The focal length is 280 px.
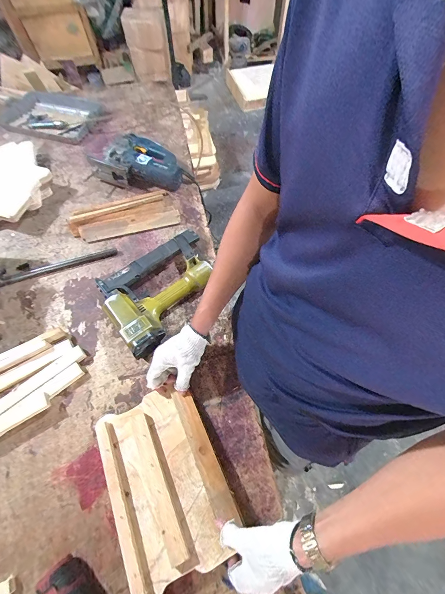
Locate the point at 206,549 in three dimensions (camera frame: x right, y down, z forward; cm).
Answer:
(-2.5, 39.5, 43.2)

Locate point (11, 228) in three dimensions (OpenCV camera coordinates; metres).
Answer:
(-0.576, -0.188, 0.757)

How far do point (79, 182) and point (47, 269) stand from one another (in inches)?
12.11

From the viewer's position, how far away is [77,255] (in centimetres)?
71.3

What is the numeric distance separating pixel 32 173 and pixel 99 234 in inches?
21.31

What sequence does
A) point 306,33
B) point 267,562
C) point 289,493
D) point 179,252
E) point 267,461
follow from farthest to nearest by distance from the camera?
point 289,493, point 179,252, point 267,461, point 267,562, point 306,33

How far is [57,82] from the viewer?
1.52 meters

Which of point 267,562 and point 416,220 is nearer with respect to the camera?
point 416,220

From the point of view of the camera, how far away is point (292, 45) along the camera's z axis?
0.744ft

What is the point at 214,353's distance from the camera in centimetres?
60.2

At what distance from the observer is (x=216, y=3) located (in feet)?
5.65

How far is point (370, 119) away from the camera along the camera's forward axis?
0.17 m

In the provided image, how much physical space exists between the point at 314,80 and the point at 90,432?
2.054ft

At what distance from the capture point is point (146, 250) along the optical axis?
2.389 ft

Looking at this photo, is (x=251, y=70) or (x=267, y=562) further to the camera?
(x=251, y=70)

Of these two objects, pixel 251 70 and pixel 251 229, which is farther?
pixel 251 70

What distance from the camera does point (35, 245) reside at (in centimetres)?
73.6

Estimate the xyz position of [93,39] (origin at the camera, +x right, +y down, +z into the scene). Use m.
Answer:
(-0.801, -1.594, 1.716)

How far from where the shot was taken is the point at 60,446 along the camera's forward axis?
20.53 inches

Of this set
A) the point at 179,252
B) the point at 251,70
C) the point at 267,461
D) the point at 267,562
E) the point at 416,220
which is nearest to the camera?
the point at 416,220

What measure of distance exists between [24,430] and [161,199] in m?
0.62

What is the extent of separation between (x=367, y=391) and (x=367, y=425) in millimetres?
79

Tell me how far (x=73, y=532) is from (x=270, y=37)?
111.07 inches
